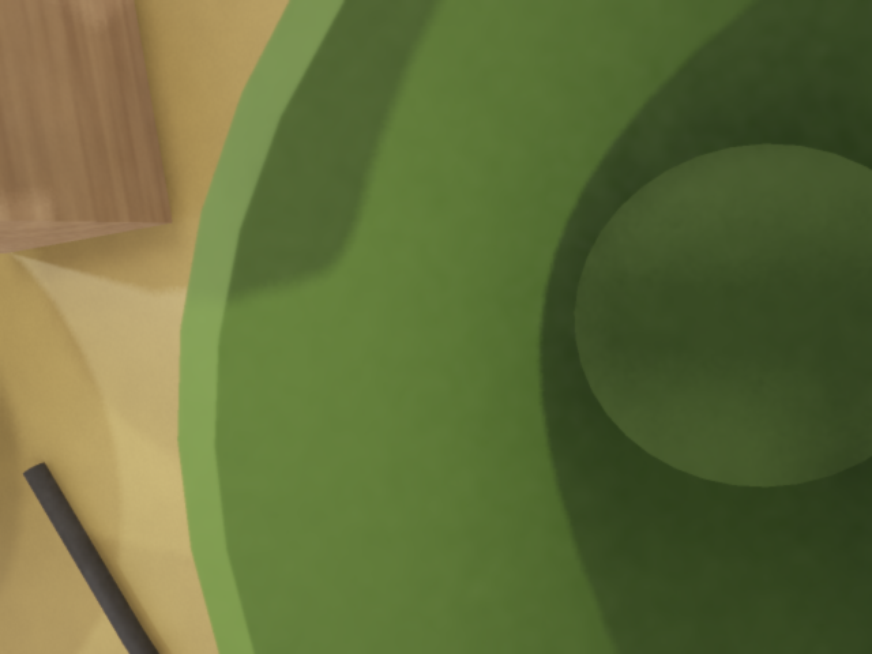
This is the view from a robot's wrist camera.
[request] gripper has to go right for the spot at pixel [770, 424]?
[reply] Yep
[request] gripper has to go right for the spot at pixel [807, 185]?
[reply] Yep
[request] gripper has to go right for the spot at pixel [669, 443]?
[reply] Yep
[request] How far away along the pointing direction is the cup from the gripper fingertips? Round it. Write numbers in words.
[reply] One centimetre
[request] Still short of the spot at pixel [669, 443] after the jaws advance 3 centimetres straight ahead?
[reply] Nope
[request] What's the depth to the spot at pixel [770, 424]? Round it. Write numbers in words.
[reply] Eleven centimetres
